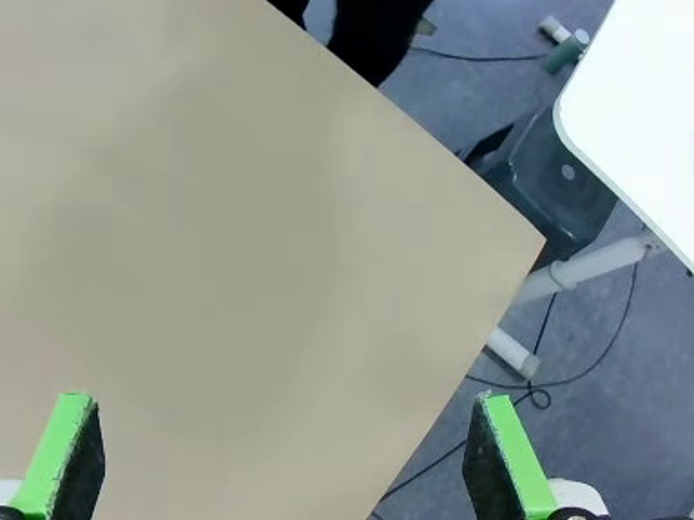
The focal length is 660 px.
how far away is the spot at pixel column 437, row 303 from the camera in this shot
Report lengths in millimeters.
About 676 mm.
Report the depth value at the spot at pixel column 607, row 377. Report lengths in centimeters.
Estimated at 176.1 cm.
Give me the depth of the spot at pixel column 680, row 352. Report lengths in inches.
It's roughly 73.5 in from the lens.
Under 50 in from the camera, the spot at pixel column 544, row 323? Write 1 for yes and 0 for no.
0
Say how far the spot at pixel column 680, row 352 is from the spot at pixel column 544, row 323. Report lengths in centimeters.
Just about 53.9 cm.
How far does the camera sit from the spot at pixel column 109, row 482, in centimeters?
Close to 54.0 cm.
